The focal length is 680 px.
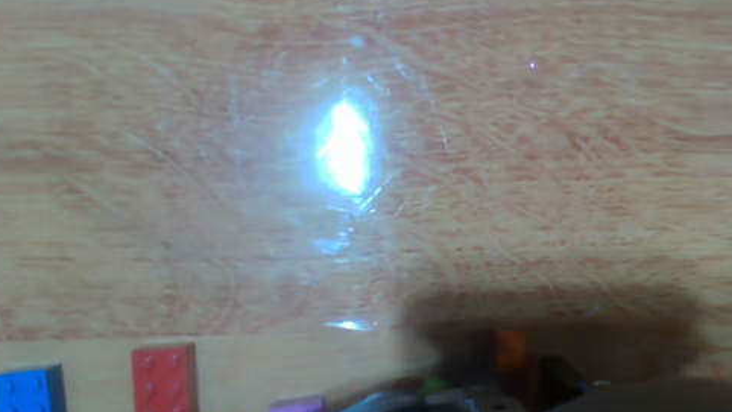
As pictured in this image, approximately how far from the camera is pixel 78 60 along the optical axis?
0.223 m

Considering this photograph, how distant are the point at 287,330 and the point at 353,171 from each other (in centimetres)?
5.5

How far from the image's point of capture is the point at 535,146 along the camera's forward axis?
21.9cm

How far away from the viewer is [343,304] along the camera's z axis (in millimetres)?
218

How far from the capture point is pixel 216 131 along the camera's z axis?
0.221 metres

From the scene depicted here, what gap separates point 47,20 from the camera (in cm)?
22.3

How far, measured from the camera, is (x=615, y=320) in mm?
216

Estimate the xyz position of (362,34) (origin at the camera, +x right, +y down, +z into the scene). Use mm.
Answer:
(-1, -55, 221)

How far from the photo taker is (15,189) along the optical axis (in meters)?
0.222

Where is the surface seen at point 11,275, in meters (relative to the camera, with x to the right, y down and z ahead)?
(-0.110, 0.022, 0.221)

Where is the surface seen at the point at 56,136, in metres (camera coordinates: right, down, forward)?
(-0.096, -0.022, 0.222)

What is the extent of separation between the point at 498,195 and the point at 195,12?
0.112 m

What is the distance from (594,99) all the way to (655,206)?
39mm

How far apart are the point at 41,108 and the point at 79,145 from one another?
1.6 centimetres

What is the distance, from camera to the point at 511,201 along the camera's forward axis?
0.218 m

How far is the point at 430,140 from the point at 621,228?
0.223 ft

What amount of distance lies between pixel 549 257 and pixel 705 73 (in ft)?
0.256

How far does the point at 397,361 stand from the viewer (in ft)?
0.711
